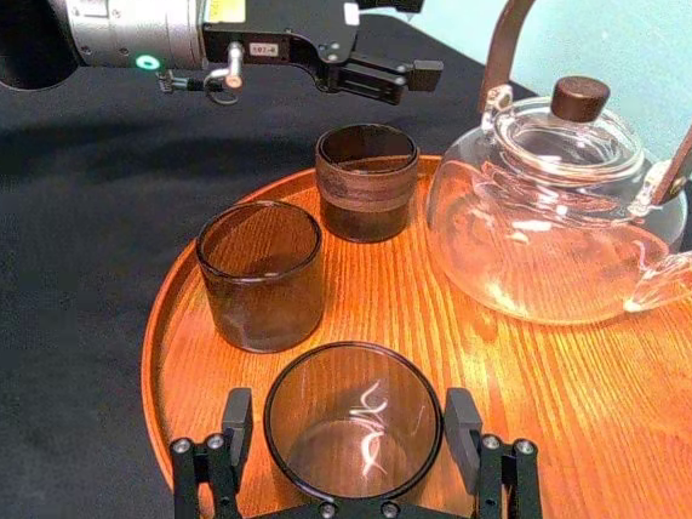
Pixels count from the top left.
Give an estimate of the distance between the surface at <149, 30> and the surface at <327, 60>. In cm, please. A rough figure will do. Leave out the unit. 11
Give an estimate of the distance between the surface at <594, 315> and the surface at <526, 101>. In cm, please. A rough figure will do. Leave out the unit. 13
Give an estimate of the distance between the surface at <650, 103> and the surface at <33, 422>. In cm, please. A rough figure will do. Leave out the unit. 52
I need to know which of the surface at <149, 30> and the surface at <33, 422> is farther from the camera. surface at <149, 30>
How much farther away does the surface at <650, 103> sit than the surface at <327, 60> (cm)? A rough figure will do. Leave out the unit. 14
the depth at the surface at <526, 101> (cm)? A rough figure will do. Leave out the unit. 28
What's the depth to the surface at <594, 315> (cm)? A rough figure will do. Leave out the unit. 27
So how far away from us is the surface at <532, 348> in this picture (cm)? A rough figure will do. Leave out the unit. 27
